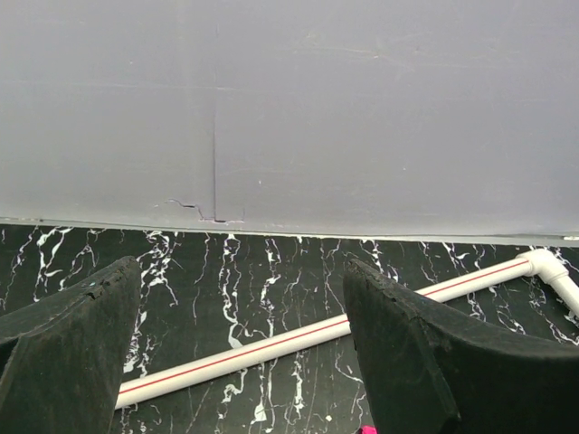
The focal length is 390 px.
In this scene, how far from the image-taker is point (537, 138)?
516 millimetres

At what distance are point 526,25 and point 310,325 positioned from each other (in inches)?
15.56

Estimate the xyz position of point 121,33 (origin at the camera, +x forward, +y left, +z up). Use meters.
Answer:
(0.374, 0.168, 0.184)

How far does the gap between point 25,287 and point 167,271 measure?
0.20 meters

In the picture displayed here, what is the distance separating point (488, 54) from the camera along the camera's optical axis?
0.42 meters

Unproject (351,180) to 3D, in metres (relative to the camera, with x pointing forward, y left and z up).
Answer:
(0.550, -0.083, 0.050)

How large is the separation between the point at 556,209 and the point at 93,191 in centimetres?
68.9

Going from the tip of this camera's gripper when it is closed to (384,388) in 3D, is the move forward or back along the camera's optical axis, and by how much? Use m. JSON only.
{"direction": "back", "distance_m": 0.040}

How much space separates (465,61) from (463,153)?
5.23 inches

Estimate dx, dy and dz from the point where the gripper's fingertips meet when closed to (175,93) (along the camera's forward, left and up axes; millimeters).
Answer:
(283, 110, 159)

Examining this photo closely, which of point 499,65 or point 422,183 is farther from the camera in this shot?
point 422,183

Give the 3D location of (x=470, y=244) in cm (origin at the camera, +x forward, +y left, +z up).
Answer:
(63.7, -27.9, -4.3)

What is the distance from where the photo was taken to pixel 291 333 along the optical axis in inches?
19.25

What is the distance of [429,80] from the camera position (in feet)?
1.45

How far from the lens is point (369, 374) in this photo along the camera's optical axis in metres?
0.12

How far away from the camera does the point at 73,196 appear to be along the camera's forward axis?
546 millimetres

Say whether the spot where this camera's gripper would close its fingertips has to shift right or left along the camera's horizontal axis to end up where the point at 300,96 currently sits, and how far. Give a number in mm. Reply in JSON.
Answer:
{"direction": "right", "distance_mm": 30}

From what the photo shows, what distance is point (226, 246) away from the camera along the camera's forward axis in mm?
579

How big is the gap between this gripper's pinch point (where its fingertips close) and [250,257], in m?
0.43

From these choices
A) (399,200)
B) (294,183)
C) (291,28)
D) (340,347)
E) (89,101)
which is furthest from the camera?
(399,200)

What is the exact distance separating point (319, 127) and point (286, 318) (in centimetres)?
25.1

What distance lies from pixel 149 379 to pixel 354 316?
38.2cm

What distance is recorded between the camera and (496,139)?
1.680 ft

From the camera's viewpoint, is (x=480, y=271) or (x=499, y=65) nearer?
(x=499, y=65)

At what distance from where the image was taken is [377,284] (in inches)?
4.55

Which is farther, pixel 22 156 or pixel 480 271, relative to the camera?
pixel 480 271

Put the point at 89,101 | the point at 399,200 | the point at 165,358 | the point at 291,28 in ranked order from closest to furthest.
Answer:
the point at 291,28, the point at 89,101, the point at 165,358, the point at 399,200
